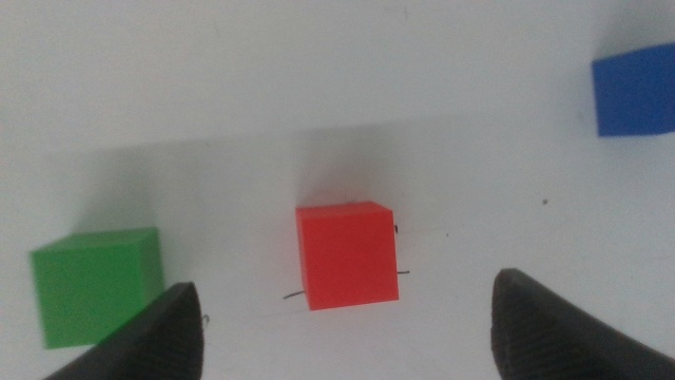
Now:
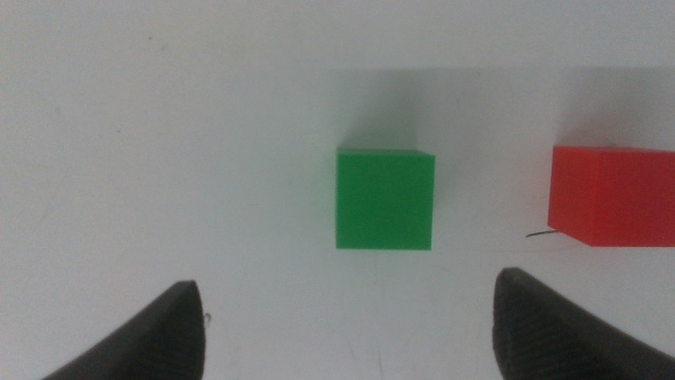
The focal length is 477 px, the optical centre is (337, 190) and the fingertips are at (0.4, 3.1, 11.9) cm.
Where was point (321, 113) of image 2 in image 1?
[47, 200]
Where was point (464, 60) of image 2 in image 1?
[191, 132]
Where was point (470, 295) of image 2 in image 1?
[236, 365]
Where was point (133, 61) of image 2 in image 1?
out of view
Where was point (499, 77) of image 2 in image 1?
[229, 146]
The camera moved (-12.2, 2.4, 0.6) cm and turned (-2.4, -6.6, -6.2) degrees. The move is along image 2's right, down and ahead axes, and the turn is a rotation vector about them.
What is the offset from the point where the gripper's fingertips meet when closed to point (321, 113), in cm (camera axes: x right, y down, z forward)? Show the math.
Same point in image 1: (47, 200)
Lens distortion: small
With the camera's turn undone = (47, 200) rotated by (2.4, 6.6, 6.2) degrees = (119, 153)
Parallax in x = 119 - 321 = -202 px
Pixels from centre = 119 - 337 = -218 px
Depth = (focal length · move right - pixels from centre · move ahead) / parallax = (477 · (-12.2) - (-218) · 0.6) / (-202) = (-5819.4 - (-130.8)) / (-202) = -5688.6 / (-202) = 28.2 cm
Right of the camera = (x - centre x) · depth / focal length = (321 - 337) · 28.2 / 477 = -0.9 cm
Down from the camera = (y - centre y) · depth / focal length = (113 - 190) · 28.2 / 477 = -4.6 cm
Offset = (right, down, depth) - fingertips = (-0.9, -4.6, 28.2) - (0.4, 3.1, 11.9) = (-1.3, -7.7, 16.3) cm
Between the fingers? no
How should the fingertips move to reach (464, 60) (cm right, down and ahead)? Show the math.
Same point in image 1: (191, 132)
Lens distortion: small
With the camera's turn undone = (191, 132) rotated by (2.4, 6.6, 6.2) degrees = (256, 101)
Parallax in x = 256 - 464 = -208 px
Pixels from centre = 256 - 337 = -81 px
Depth = (focal length · move right - pixels from centre · move ahead) / parallax = (477 · (-12.2) - (-81) · 0.6) / (-208) = (-5819.4 - (-48.6)) / (-208) = -5770.8 / (-208) = 27.7 cm
Right of the camera = (x - centre x) · depth / focal length = (464 - 337) · 27.7 / 477 = 7.4 cm
Down from the camera = (y - centre y) · depth / focal length = (60 - 190) · 27.7 / 477 = -7.5 cm
Offset = (right, down, depth) - fingertips = (7.4, -7.5, 27.7) - (0.4, 3.1, 11.9) = (7.0, -10.6, 15.8) cm
Between the fingers? no
